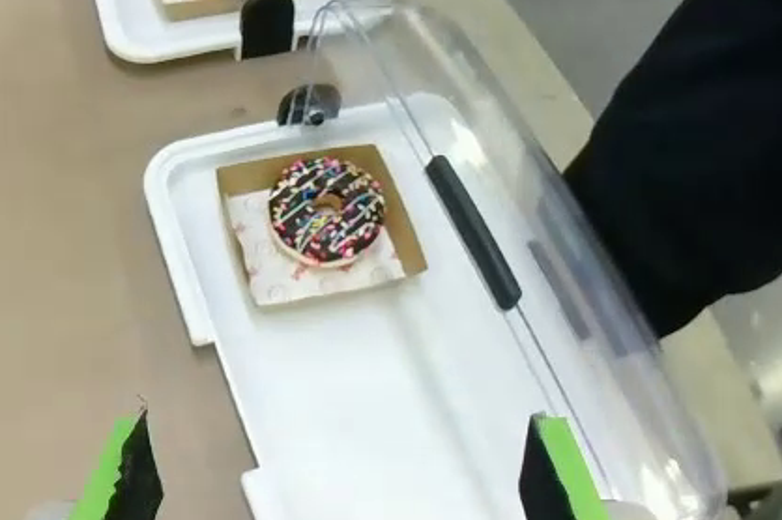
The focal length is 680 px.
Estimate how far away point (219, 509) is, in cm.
44.2
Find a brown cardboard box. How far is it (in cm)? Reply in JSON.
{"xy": [242, 178], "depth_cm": 55.2}
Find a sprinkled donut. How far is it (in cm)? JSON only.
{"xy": [326, 202], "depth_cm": 53.4}
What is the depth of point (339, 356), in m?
0.507
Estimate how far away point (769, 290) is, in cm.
180.1
